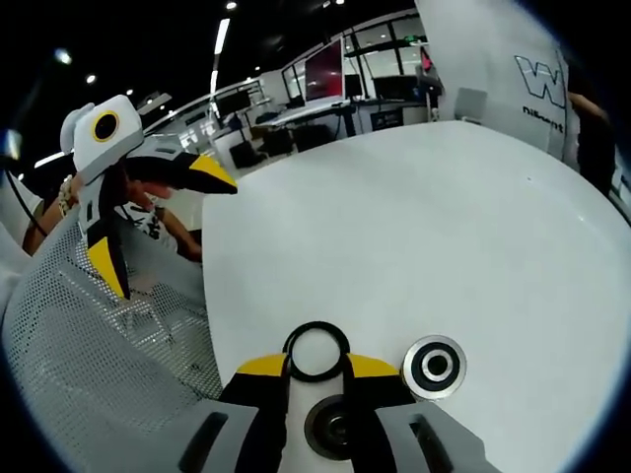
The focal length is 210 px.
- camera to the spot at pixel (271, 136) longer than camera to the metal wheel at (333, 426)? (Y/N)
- Y
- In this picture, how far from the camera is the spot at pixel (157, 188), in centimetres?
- Looks like 17.1 cm.
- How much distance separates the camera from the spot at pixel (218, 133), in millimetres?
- Somewhere near 3112 mm.
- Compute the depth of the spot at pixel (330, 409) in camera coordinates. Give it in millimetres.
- It's 92 mm away.
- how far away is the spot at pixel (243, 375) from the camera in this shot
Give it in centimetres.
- I'd say 8.2 cm.
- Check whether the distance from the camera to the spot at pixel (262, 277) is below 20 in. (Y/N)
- Y
